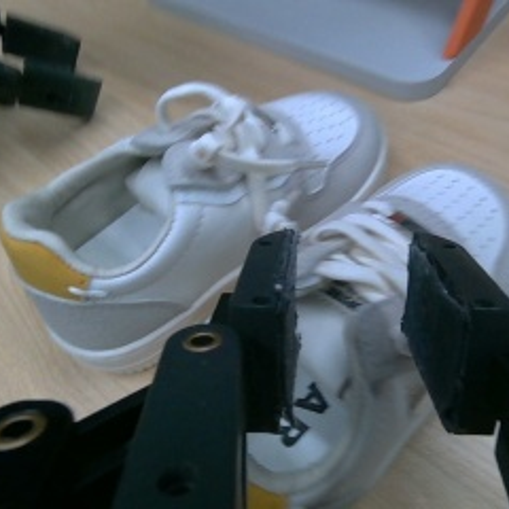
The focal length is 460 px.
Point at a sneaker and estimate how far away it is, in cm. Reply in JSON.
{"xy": [126, 238], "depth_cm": 17.4}
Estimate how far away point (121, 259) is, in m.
0.169
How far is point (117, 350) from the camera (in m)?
0.167
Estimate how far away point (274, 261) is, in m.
0.091
